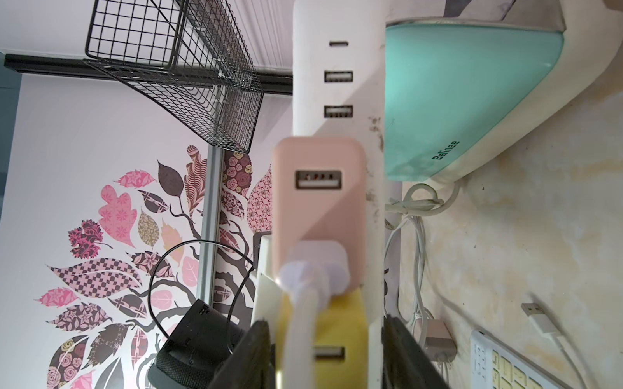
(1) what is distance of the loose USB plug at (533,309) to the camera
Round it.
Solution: I'd estimate 0.22 m.
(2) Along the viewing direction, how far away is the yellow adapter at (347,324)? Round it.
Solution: It's about 0.07 m away.
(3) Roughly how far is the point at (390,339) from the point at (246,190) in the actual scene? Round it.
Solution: About 0.59 m apart.
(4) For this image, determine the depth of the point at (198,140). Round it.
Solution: Around 0.65 m.
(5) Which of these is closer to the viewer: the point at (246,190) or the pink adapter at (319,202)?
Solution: the pink adapter at (319,202)
